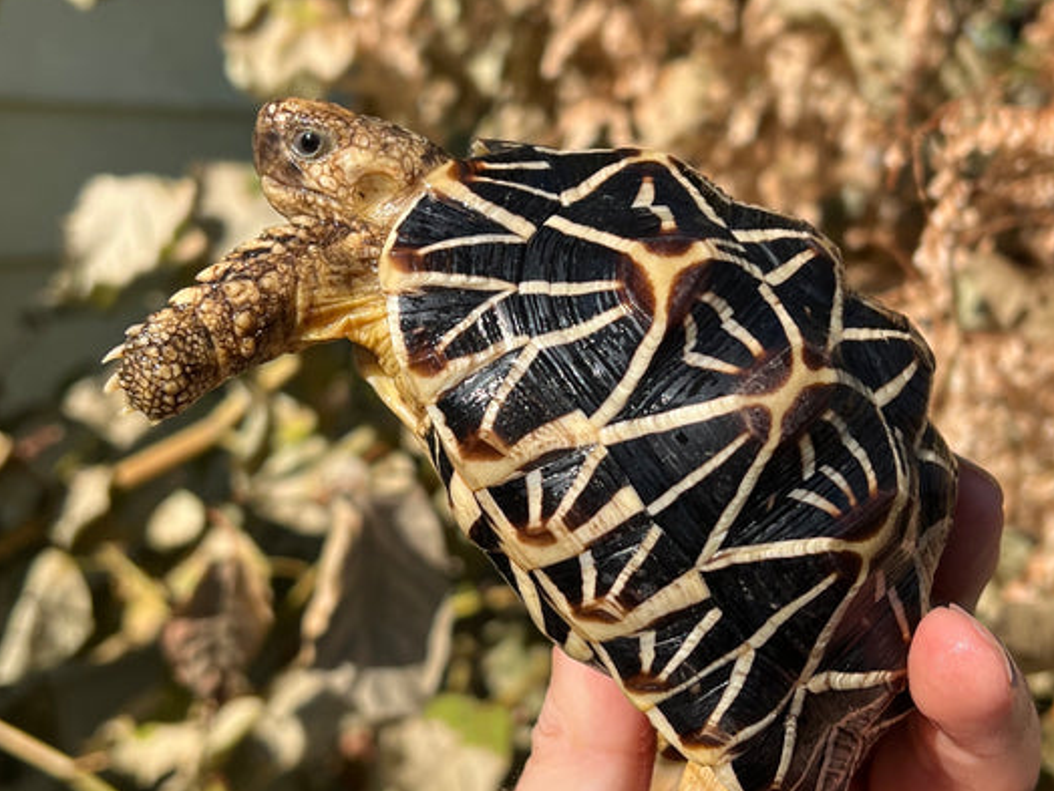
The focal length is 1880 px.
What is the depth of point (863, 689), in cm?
31.4
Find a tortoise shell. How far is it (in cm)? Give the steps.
Location: (682, 447)
Edge pixels: (477, 151), (875, 731)
Apparent span = √((875 − 477)² + (731 − 151)²) = 703 px
Physical span ≈ 11.5 cm
Distance from the camera = focal length × physical span / apparent span = 1880 × 11.5 / 703 = 30.8 cm
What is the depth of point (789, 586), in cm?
30.3
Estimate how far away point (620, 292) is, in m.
0.30
